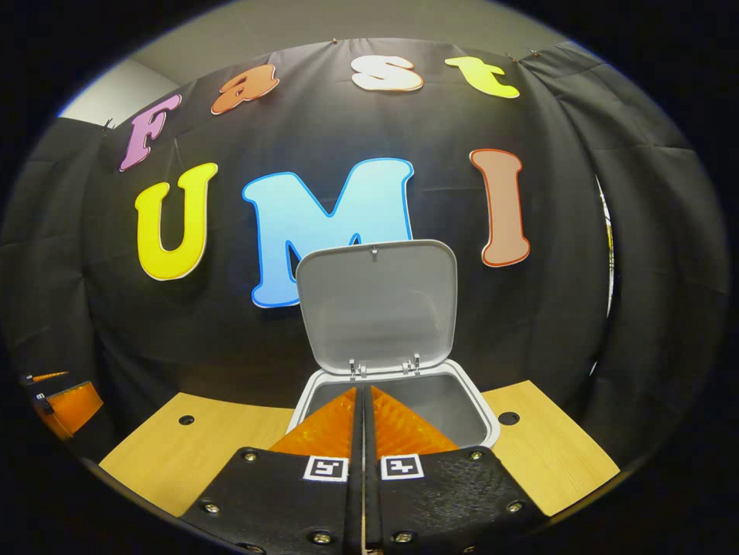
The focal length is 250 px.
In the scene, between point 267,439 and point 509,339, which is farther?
point 509,339

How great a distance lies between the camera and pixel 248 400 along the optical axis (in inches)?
21.01

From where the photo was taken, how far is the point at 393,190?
1.460ft

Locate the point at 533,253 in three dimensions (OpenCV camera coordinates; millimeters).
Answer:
(392, -66, 491)

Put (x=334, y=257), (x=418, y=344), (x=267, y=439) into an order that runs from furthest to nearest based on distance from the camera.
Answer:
(x=267, y=439) → (x=418, y=344) → (x=334, y=257)

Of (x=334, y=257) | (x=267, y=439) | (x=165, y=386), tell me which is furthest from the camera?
(x=165, y=386)

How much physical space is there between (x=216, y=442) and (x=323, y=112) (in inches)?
36.18

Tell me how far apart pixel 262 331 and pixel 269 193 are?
32.5 cm

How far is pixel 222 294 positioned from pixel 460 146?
0.637 metres

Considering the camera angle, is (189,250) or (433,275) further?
(189,250)

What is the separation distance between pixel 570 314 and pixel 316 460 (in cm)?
71.2

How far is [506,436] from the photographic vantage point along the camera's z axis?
1.223 ft

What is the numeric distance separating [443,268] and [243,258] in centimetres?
38.6

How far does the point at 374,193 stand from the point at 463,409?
0.424 m

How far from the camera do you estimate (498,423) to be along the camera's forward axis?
171 millimetres

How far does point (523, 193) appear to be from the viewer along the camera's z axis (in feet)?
1.525

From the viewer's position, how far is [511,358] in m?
0.542

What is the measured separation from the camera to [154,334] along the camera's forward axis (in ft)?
1.492

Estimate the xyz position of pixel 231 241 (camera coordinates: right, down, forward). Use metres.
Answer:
(-0.286, -0.087, 0.450)

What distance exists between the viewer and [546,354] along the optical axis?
0.533 meters

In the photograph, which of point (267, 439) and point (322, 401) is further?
point (267, 439)

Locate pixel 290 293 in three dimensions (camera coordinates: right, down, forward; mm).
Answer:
(-149, 33, 448)

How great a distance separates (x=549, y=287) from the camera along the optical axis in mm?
507
